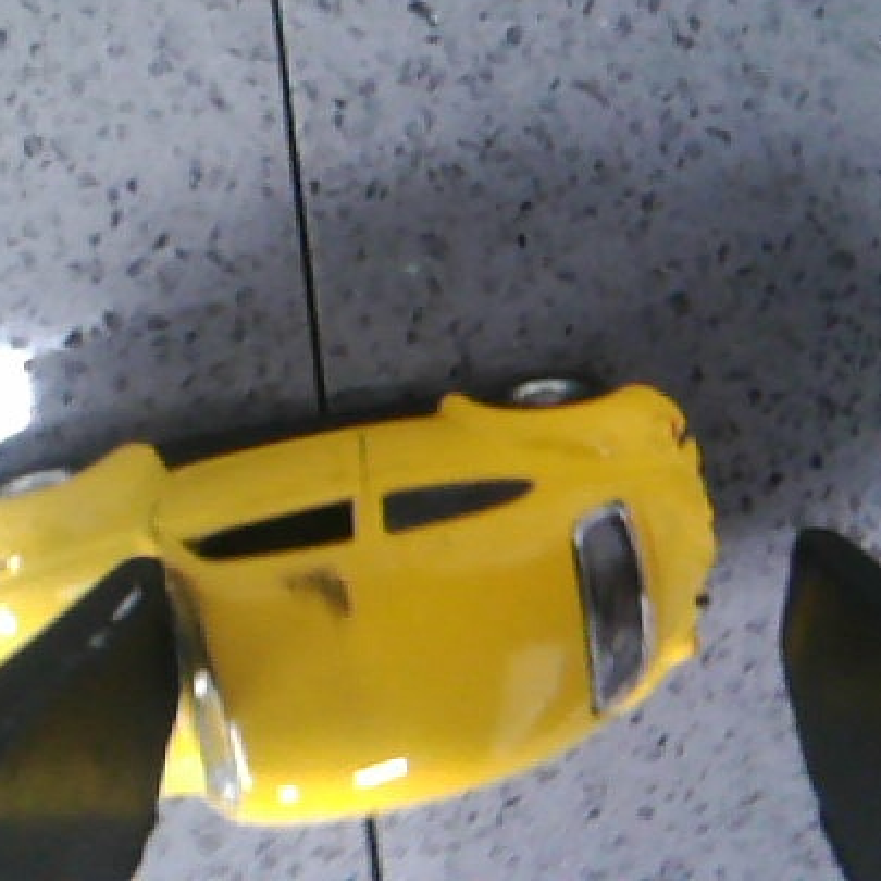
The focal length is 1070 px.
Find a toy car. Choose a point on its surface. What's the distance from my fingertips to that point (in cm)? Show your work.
Where the fingertips would meet: at (499, 627), depth ≈ 11.7 cm
Toy car: at (427, 599), depth ≈ 11.4 cm
Forward = object depth - fingertip depth = 11.4 - 11.7 = -0.3 cm
Right of the fingertips ≈ -0.8 cm
Down from the fingertips ≈ -0.4 cm
Distance = sqrt(forward^2 + right^2 + down^2) = sqrt((-0.3)^2 + (-0.8)^2 + (-0.4)^2) = 0.9 cm
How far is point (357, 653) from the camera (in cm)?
11.1
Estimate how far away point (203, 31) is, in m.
0.14
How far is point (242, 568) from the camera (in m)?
0.11
